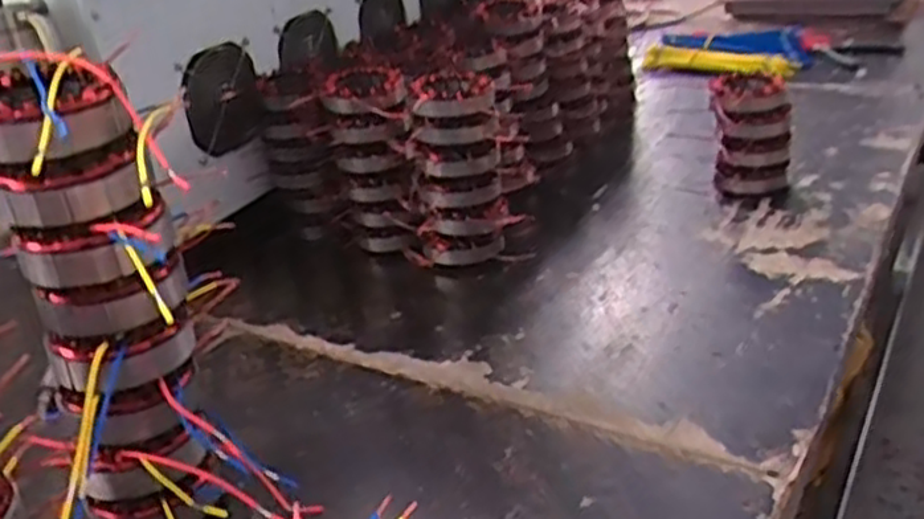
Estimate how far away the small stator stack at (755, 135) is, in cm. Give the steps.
Edges: (749, 74), (755, 195)
Physical size: about 14.3 cm
Size in pixels = sqrt((755 - 749)^2 + (195 - 74)^2) = 121 px
Focal length: about 860 px
Depth = focal length * physical size / size in pixels = 860 * 14.3 / 121 = 101.6 cm
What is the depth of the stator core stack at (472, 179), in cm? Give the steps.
Edges: (448, 69), (471, 265)
Physical size: about 20.4 cm
Size in pixels = sqrt((471 - 448)^2 + (265 - 69)^2) = 197 px
Depth = focal length * physical size / size in pixels = 860 * 20.4 / 197 = 89.1 cm
